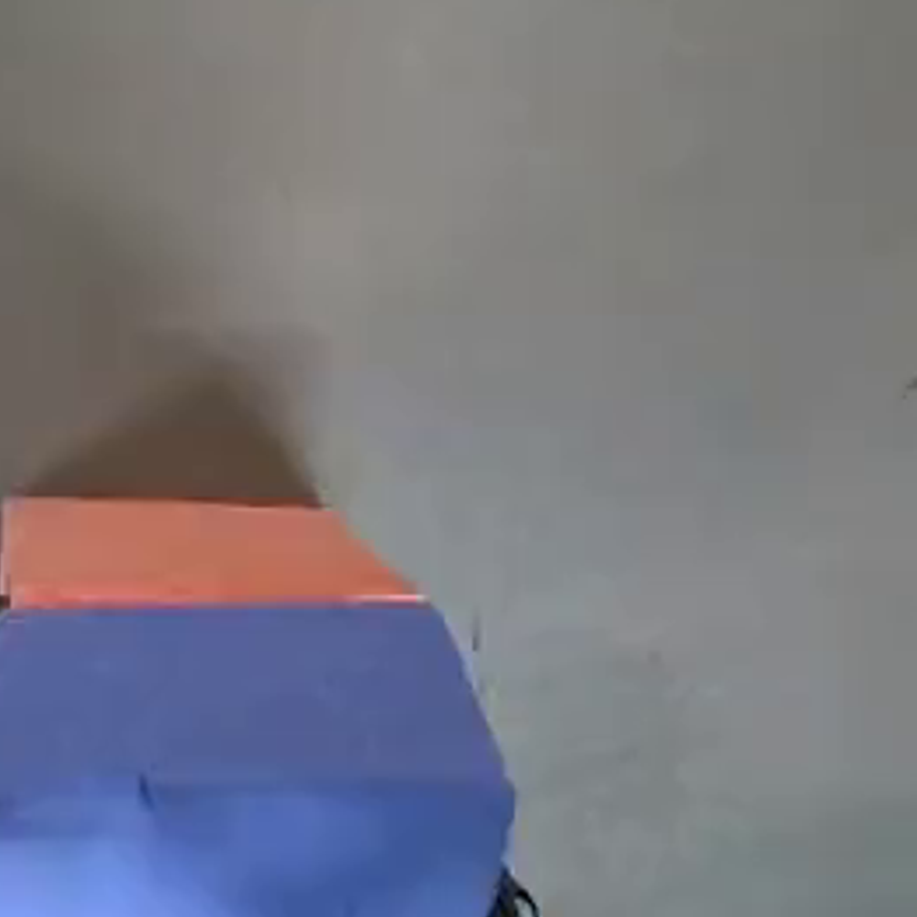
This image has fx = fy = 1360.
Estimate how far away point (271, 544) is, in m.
0.232
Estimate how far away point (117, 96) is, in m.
0.233
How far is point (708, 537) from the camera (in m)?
0.268
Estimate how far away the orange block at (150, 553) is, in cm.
23.5
